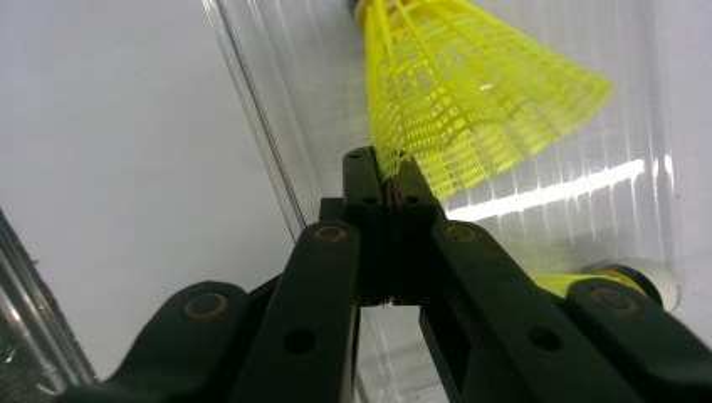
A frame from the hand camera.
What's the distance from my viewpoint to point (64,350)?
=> approx. 6.1 inches
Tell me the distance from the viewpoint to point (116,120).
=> approx. 5.3 inches
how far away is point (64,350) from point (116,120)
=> approx. 4.0 inches
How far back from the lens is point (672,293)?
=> approx. 5.8 inches
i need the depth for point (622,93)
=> approx. 6.0 inches
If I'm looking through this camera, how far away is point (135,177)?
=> approx. 5.5 inches
